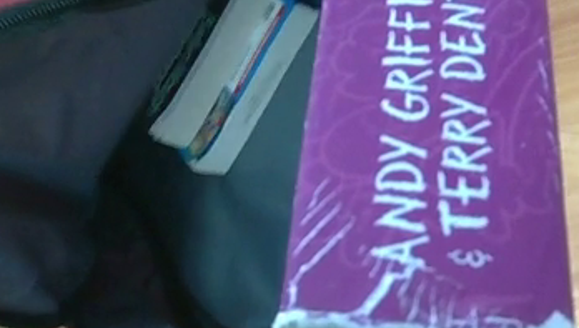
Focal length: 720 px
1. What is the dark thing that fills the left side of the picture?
It is a dark fabric bag with a zip.
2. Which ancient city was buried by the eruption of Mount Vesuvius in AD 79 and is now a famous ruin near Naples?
The city was Pompeii.
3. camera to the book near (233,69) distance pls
16.9 in.
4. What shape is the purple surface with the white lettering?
A long rectangle
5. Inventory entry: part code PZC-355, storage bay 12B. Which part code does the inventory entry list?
PZC-355
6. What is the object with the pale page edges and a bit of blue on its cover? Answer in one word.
Book
